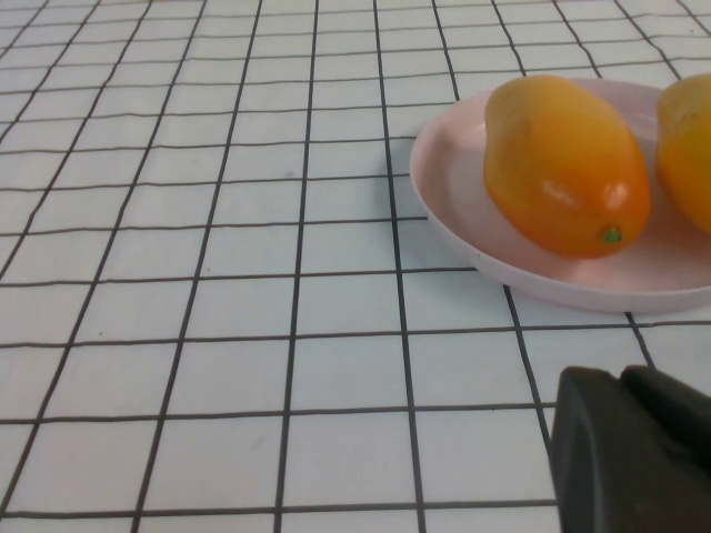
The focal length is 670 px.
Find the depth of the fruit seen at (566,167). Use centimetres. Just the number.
28.3
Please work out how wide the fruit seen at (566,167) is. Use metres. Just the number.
0.070
